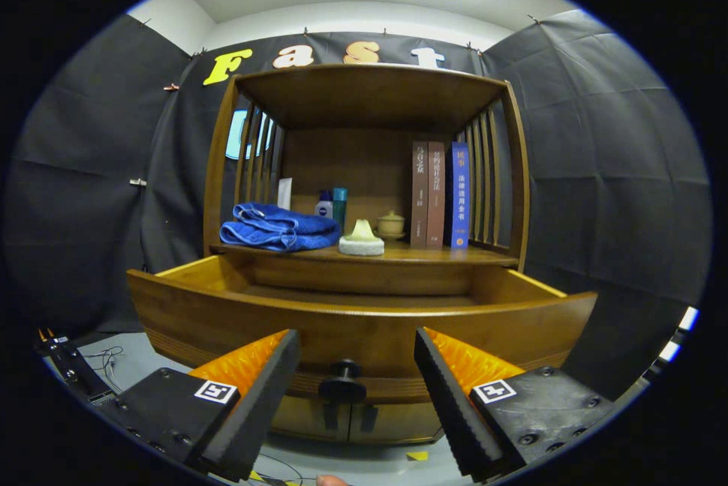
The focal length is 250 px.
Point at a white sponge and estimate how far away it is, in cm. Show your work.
Pixel: (361, 246)
Edges: (340, 237), (380, 237)
Size in pixels = 380 - 340 = 40 px
Physical size ≈ 6.4 cm
Depth = focal length * physical size / size in pixels = 250 * 6.4 / 40 = 40.0 cm
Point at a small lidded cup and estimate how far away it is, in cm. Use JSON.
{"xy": [390, 224], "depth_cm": 61.3}
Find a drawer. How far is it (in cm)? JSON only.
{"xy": [362, 321], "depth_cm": 17.3}
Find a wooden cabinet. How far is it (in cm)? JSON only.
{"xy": [365, 96], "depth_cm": 46.9}
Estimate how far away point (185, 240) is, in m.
1.07
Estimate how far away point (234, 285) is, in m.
0.42
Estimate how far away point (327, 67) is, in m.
0.35
